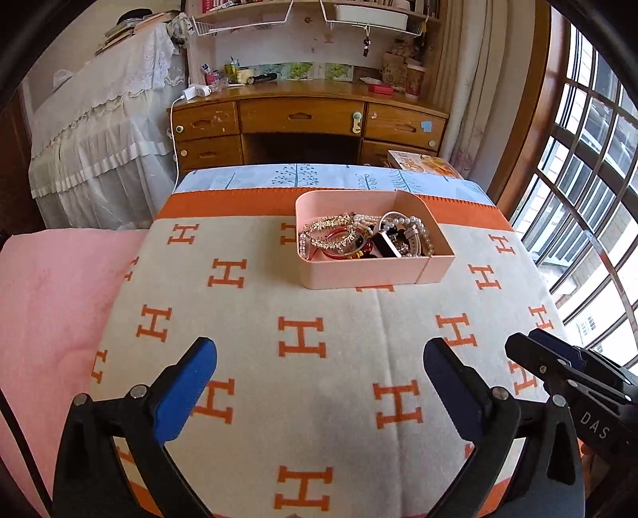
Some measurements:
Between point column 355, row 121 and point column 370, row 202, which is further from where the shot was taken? point column 355, row 121
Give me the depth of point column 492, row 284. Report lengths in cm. 28.4 cm or so.
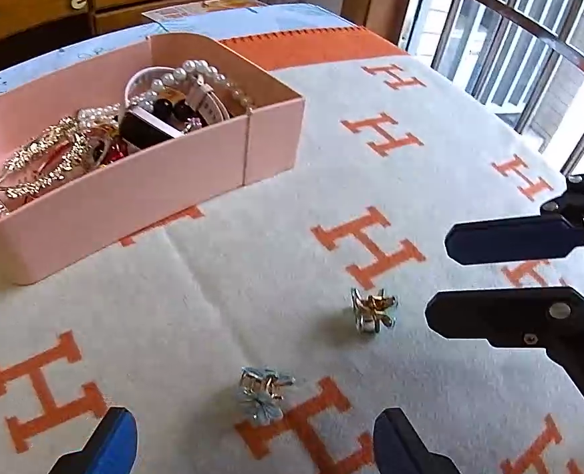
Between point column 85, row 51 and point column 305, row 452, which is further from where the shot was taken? point column 85, row 51
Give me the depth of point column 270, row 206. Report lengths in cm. 22.5 cm or so.
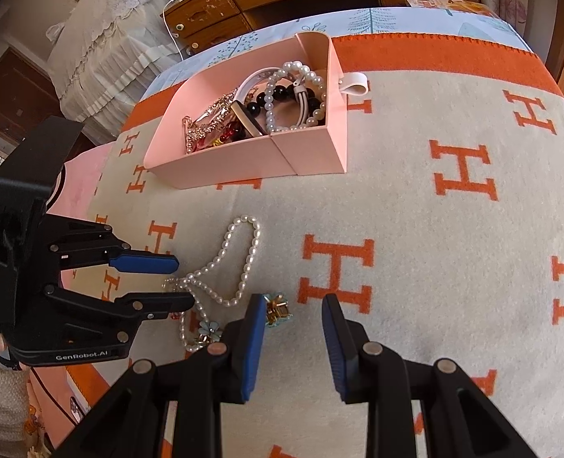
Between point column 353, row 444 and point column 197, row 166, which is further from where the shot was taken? point column 197, row 166
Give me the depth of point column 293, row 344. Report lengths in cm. 14.5 cm or so.
